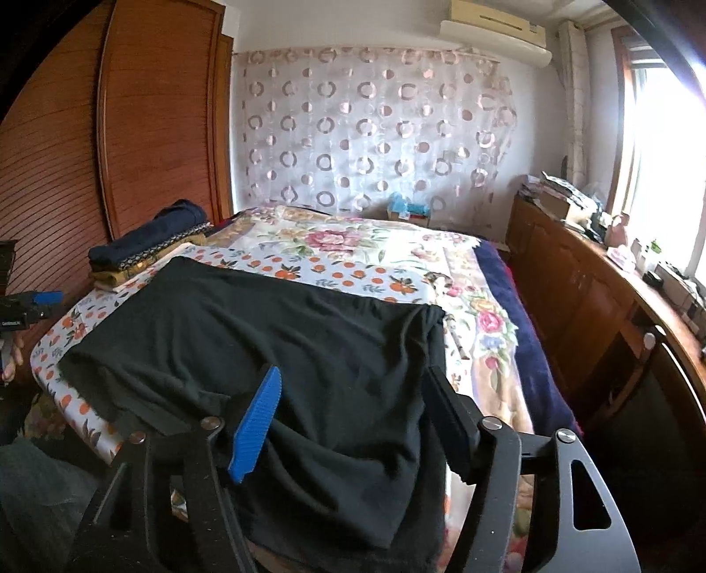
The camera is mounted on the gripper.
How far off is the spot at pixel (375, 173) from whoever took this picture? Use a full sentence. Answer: The estimated depth of the spot at pixel (375, 173) from the camera is 1.96 m.
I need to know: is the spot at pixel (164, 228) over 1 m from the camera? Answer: nope
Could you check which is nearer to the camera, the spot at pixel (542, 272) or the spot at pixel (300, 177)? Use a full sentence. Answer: In this photo, of the spot at pixel (542, 272) and the spot at pixel (300, 177), the one closer to the camera is the spot at pixel (542, 272).
